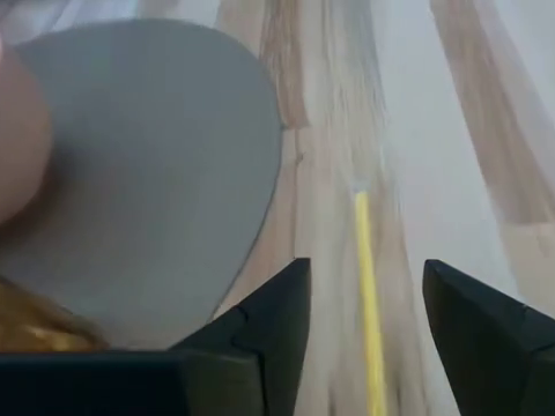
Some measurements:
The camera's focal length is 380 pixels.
For the TCP to reach the bowl @ x=6, y=126, what translation is needed in the TCP frame (cm)? Digits only. Positive means right and down and forward. -> [-17.9, -2.8, 9.7]
